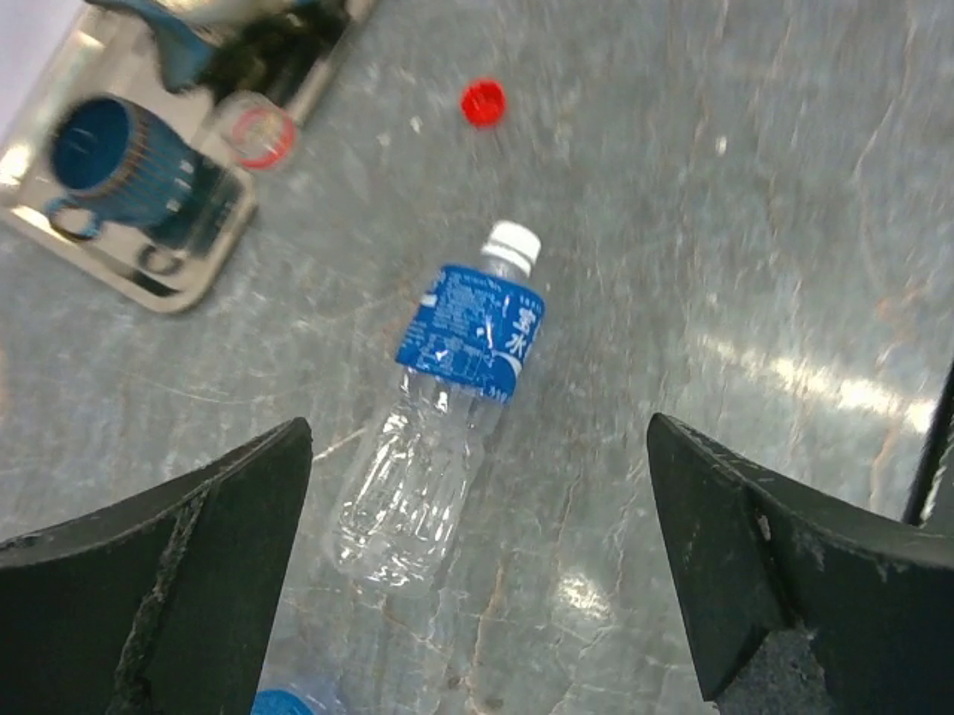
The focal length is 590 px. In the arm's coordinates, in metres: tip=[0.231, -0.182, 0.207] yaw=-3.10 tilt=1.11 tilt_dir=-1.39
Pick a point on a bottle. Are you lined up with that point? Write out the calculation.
Bottle: pixel (471, 331)
Where the gripper would land if it went straight down: (577, 463)
Offset right in the image ≈ -0.045 m
Offset up in the image ≈ 0.068 m
Image right, in the arm's axes = (cos(yaw), sin(yaw)) = (cos(-3.10), sin(-3.10)) = (-0.999, -0.042)
Image up, in the arm's axes = (-sin(yaw), cos(yaw)) = (0.042, -0.999)
Move = offset right × image right + offset up × image up = -0.045 × (-0.999, -0.042) + 0.068 × (0.042, -0.999) = (0.048, -0.066) m
Goal = tip + move = (0.231, -0.182) + (0.048, -0.066) = (0.279, -0.248) m
Distance to move = √(0.048² + (-0.066)²) = 0.082 m
Lined up (within 0.02 m)? 0.082 ≥ 0.02, so no
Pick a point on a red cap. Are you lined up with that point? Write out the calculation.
Red cap: pixel (485, 100)
Where the gripper would land if it went straight down: (577, 463)
Offset right in the image ≈ -0.051 m
Offset up in the image ≈ 0.241 m
Image right, in the arm's axes = (cos(yaw), sin(yaw)) = (cos(-3.10), sin(-3.10)) = (-0.999, -0.042)
Image up, in the arm's axes = (-sin(yaw), cos(yaw)) = (0.042, -0.999)
Move = offset right × image right + offset up × image up = -0.051 × (-0.999, -0.042) + 0.241 × (0.042, -0.999) = (0.061, -0.239) m
Goal = tip + move = (0.231, -0.182) + (0.061, -0.239) = (0.292, -0.421) m
Distance to move = √(0.061² + (-0.239)²) = 0.247 m
Lined up (within 0.02 m)? 0.247 ≥ 0.02, so no
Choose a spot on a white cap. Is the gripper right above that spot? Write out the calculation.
White cap: pixel (512, 242)
Where the gripper would land if it went straight down: (577, 463)
Offset right in the image ≈ -0.026 m
Offset up in the image ≈ 0.121 m
Image right, in the arm's axes = (cos(yaw), sin(yaw)) = (cos(-3.10), sin(-3.10)) = (-0.999, -0.042)
Image up, in the arm's axes = (-sin(yaw), cos(yaw)) = (0.042, -0.999)
Move = offset right × image right + offset up × image up = -0.026 × (-0.999, -0.042) + 0.121 × (0.042, -0.999) = (0.031, -0.120) m
Goal = tip + move = (0.231, -0.182) + (0.031, -0.120) = (0.262, -0.302) m
Distance to move = √(0.031² + (-0.120)²) = 0.124 m
Lined up (within 0.02 m)? 0.124 ≥ 0.02, so no
